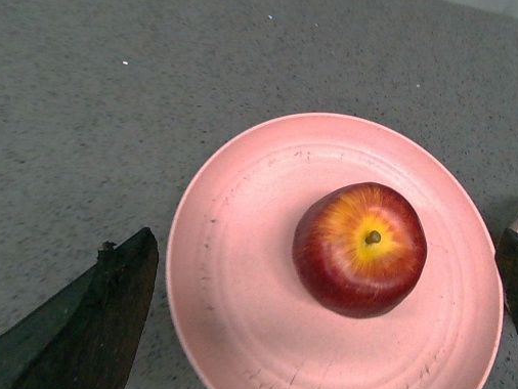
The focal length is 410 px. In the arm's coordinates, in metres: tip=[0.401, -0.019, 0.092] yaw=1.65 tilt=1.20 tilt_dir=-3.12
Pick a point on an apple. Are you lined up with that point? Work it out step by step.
Apple: at (359, 242)
Spot straight below the gripper: (252, 385)
Gap right in the picture ≈ 0.049 m
Gap up in the picture ≈ 0.059 m
Picture right, in the arm's axes = (cos(yaw), sin(yaw)) = (cos(1.65), sin(1.65)) = (-0.079, 0.997)
Picture up, in the arm's axes = (-sin(yaw), cos(yaw)) = (-0.997, -0.079)
Move = gap right × picture right + gap up × picture up = 0.049 × (-0.079, 0.997) + 0.059 × (-0.997, -0.079) = (-0.063, 0.044) m
New position = tip + move = (0.401, -0.019) + (-0.063, 0.044) = (0.338, 0.025) m
Length of the move = √((-0.063)² + 0.044²) = 0.077 m
Lined up (within 0.02 m)? 0.077 ≥ 0.02, so no
